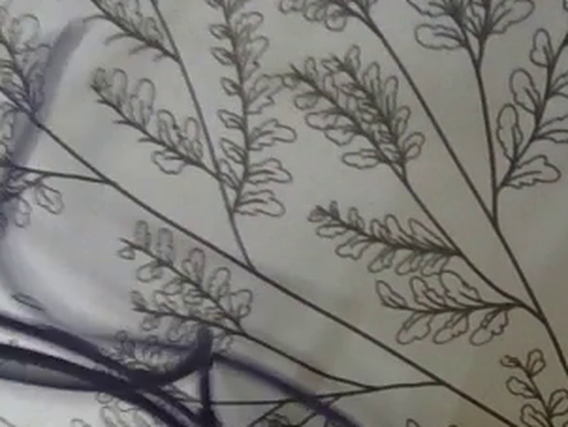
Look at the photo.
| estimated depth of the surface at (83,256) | 97 millimeters |
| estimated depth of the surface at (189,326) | 95 millimeters |
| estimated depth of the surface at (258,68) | 87 millimeters |
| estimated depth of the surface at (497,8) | 79 millimeters |
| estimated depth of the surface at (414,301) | 87 millimeters |
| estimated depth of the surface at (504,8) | 79 millimeters |
